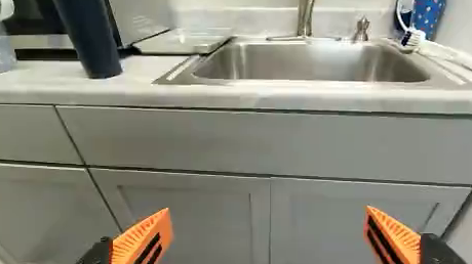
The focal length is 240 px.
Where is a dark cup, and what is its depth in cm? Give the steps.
Location: (79, 2)
Endpoints: (69, 36), (107, 21)
Apparent size = sqrt((107 - 69)**2 + (36 - 21)**2) = 41 px
Real size ~ 7.3 cm
Distance from the camera = focal length * real size / apparent size = 240 * 7.3 / 41 = 42.7 cm
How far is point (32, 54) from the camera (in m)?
0.619
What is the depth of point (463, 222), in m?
0.537
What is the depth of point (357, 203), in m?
0.524
